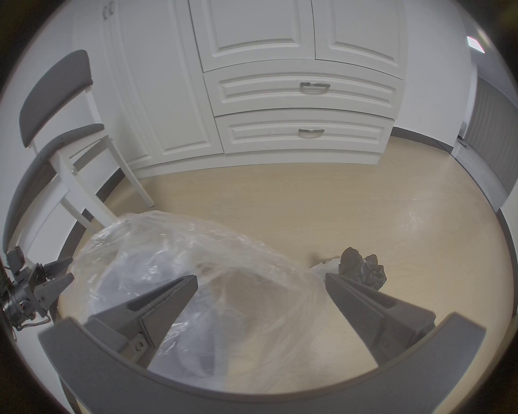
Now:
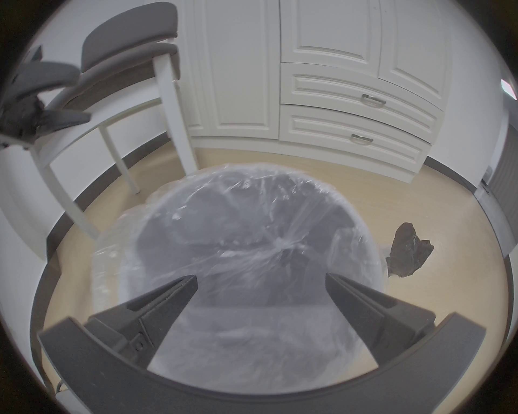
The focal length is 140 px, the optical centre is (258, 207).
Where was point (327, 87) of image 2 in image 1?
[258, 85]
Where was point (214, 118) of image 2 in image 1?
[157, 146]
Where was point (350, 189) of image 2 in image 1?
[306, 191]
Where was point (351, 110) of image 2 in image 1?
[291, 104]
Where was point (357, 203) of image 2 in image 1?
[313, 208]
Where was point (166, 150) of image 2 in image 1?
[125, 184]
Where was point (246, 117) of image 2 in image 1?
[186, 137]
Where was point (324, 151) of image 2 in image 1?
[274, 153]
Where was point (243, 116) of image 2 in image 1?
[182, 137]
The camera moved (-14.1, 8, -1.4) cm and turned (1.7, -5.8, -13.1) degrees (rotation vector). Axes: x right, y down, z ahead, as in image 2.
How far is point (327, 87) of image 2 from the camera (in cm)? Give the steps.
In image 1: (258, 85)
Lens distortion: too large to triangulate
Estimated depth ~ 42.1 cm
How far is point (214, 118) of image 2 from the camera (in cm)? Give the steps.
In image 1: (157, 146)
Lens distortion: too large to triangulate
Estimated depth ~ 67.6 cm
